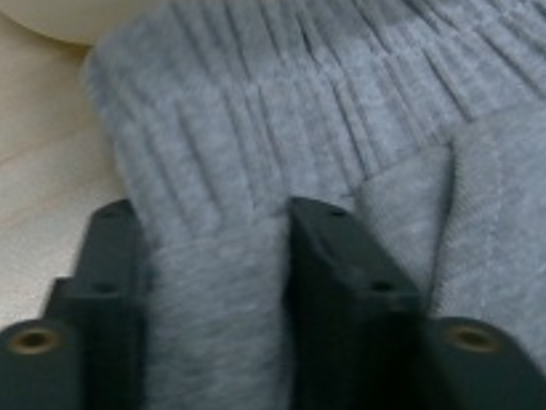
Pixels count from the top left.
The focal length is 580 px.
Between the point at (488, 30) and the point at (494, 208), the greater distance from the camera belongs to the point at (488, 30).
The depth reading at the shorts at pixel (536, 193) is 11.1 cm.
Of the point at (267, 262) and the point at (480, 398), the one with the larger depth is the point at (267, 262).
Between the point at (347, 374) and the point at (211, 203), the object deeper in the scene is the point at (211, 203).
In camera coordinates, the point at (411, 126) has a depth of 11.7 cm.
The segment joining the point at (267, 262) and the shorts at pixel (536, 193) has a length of 5.1 cm.
